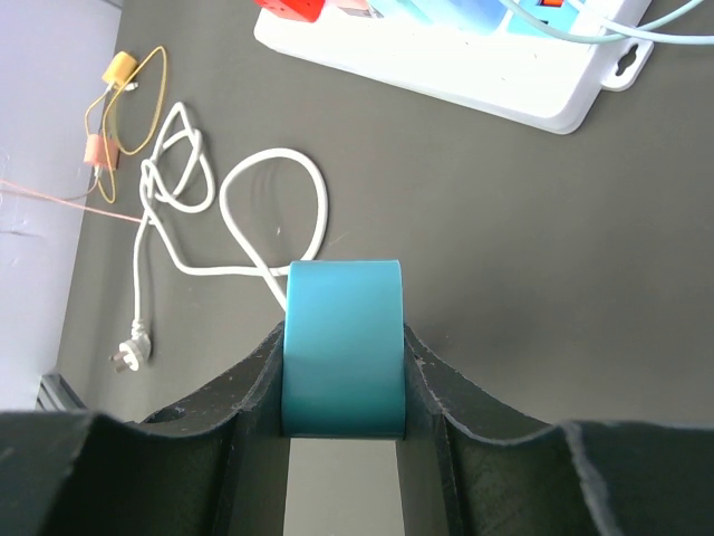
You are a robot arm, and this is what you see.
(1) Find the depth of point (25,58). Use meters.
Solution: 0.734 meters
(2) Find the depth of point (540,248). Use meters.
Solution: 0.222 meters
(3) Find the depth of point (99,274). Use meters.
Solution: 0.673 meters
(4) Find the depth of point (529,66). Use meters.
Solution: 0.207 meters
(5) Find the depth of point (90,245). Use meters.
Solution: 0.721 meters
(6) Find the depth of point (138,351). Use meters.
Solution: 0.497 meters
